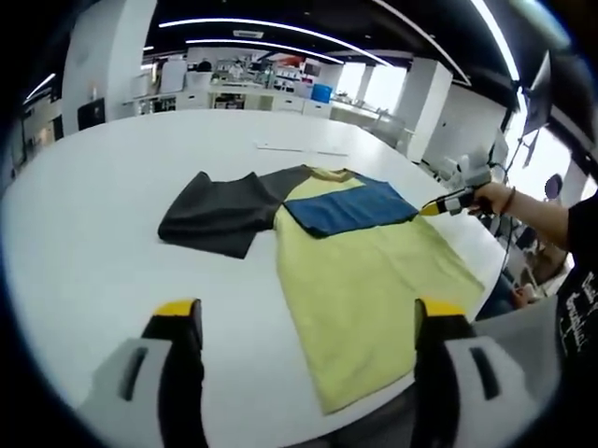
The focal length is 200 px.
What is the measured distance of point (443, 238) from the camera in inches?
14.61

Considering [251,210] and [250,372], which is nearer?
[250,372]

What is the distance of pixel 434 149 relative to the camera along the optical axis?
12.932 ft

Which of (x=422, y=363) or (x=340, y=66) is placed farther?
(x=340, y=66)

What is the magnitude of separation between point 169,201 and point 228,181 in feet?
0.384

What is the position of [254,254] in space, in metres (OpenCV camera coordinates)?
(-0.065, 0.043, 0.236)

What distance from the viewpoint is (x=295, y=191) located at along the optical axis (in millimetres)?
365

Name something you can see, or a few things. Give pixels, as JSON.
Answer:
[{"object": "white desk", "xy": [83, 243]}]

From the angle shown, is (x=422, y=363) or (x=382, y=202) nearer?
(x=422, y=363)

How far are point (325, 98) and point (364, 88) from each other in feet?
12.472

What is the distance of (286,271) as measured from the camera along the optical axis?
0.226 meters

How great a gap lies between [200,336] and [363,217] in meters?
0.314

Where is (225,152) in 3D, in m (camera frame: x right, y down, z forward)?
(-0.206, -0.171, 0.450)

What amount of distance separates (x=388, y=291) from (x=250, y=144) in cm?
50.3

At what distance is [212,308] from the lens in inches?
6.54

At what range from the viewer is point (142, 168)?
32.5 centimetres

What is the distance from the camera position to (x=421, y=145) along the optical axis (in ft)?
12.336

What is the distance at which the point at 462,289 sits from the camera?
0.255 metres
